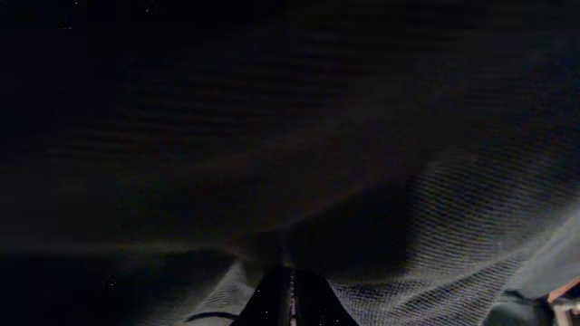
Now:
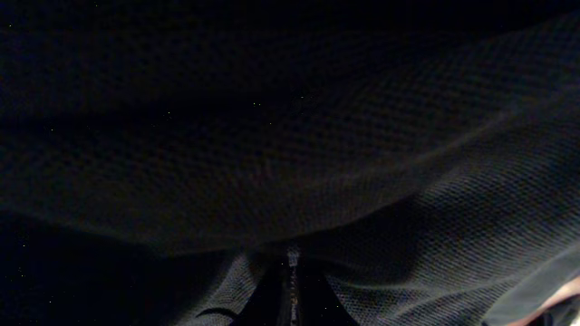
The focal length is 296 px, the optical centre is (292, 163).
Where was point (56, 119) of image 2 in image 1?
out of view
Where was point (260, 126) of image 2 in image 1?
out of view
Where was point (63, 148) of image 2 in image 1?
out of view
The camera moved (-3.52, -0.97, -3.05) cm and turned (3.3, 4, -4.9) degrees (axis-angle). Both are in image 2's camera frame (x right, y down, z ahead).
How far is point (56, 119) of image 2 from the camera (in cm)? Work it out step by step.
In image 1: out of view, so can't triangulate
Estimated depth ≈ 5.8 cm
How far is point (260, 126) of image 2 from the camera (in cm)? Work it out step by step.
In image 1: out of view, so can't triangulate
Estimated depth ≈ 6.1 cm
